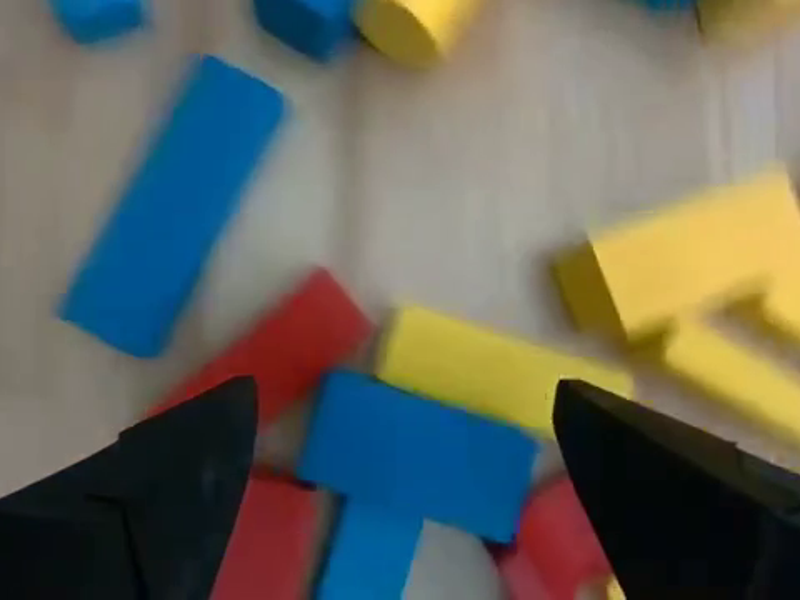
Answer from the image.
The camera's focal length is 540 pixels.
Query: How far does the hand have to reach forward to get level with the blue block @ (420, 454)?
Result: Close to 2.5 cm.
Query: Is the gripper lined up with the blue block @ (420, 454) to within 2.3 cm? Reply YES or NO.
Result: NO
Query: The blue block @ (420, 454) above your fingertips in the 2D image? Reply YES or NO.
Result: NO.
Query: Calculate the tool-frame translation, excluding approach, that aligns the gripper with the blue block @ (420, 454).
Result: Move 0.5 cm to the right and 3.3 cm down.
